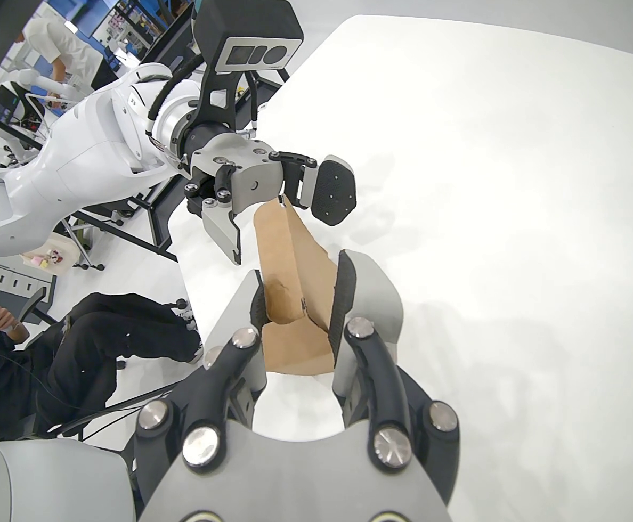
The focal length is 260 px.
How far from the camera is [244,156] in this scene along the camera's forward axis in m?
0.225

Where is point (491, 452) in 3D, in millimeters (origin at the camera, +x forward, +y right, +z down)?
(188, 129, 142)

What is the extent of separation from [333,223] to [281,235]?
0.386ft

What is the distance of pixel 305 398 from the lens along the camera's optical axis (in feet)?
0.894

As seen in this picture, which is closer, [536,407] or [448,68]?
[536,407]

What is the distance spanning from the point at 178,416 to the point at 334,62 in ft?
1.820

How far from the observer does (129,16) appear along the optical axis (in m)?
2.096

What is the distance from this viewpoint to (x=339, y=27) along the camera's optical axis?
477 millimetres

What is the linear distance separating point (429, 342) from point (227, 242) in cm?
19.3

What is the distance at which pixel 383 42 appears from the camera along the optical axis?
0.399 metres

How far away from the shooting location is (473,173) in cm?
26.7

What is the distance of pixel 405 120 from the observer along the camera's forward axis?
332 mm

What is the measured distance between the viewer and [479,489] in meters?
0.183

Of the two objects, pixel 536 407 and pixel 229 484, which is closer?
pixel 229 484

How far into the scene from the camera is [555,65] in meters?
0.254

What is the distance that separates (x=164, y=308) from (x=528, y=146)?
3.593 ft

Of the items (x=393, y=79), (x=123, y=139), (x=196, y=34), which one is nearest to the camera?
(x=196, y=34)

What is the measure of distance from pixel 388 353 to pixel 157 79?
14.52 inches

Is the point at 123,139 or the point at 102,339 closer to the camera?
the point at 123,139

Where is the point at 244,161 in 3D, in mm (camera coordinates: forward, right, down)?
(218, -62, -84)

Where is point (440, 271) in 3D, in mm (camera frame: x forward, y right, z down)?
(252, 120, 12)

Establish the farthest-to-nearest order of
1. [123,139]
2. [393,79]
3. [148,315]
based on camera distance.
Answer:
1. [148,315]
2. [393,79]
3. [123,139]

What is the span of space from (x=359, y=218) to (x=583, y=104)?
9.87 inches
